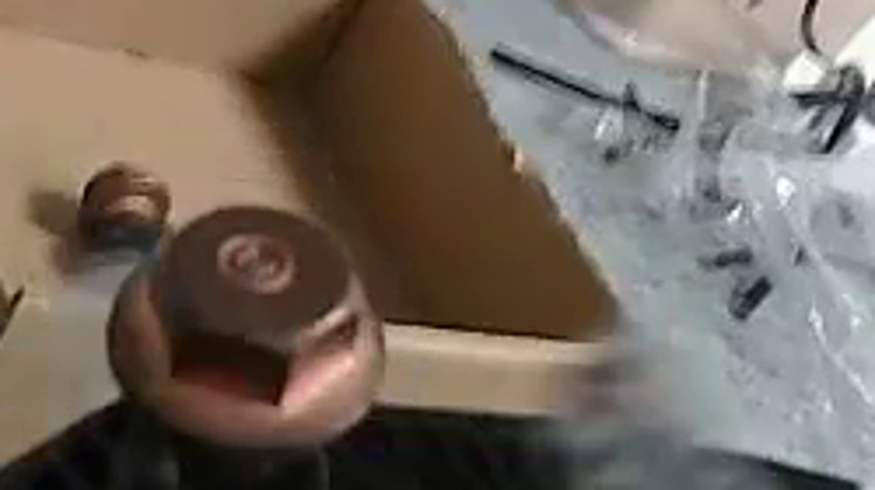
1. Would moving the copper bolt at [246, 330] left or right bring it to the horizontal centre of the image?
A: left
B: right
B
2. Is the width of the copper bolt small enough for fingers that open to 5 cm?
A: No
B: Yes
B
